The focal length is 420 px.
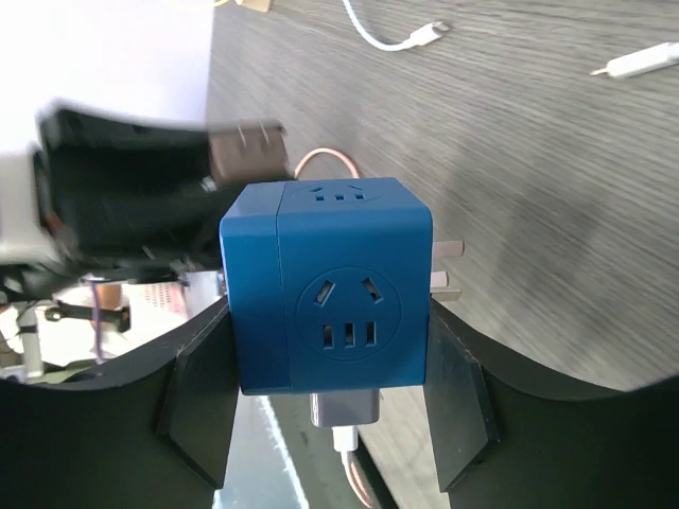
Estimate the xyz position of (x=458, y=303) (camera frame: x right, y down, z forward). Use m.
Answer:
(0.058, 0.024, 0.203)

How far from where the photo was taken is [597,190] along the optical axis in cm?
14.3

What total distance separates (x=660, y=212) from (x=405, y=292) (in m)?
0.08

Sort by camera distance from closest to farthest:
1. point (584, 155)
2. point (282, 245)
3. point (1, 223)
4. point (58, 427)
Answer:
point (58, 427) → point (282, 245) → point (584, 155) → point (1, 223)

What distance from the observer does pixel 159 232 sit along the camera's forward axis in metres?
0.23

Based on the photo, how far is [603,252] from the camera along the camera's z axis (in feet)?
0.47

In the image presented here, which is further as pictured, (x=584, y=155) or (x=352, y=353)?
(x=584, y=155)

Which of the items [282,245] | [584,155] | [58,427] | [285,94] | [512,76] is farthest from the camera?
[285,94]

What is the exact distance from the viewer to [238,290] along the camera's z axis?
0.377 ft

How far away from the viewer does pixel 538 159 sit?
6.39 inches

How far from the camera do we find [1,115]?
612 mm

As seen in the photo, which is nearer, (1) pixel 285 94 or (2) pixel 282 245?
(2) pixel 282 245

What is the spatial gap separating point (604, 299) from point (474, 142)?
8.7cm

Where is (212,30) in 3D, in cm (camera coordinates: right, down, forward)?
(-19.7, -34.5, 63.4)

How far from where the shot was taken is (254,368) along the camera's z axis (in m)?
0.12

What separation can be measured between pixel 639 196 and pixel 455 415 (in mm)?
93

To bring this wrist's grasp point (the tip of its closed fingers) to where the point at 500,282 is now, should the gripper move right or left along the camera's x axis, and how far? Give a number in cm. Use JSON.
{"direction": "right", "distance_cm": 7.2}

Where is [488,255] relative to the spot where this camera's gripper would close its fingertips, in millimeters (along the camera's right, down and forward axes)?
(69, -18, 36)

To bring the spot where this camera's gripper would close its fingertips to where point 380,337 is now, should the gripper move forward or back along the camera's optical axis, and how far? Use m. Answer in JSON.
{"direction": "back", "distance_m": 0.028}

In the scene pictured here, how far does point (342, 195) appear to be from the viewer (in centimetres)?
13.1

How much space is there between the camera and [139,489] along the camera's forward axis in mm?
72

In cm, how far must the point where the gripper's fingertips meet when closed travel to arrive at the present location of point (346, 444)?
6.7

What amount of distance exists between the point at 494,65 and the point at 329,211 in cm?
11.7

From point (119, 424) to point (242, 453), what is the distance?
0.55 metres

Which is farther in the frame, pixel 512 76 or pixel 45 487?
pixel 512 76

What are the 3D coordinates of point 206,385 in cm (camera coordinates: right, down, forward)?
(-3.2, 3.2, 9.9)

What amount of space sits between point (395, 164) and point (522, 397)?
193mm
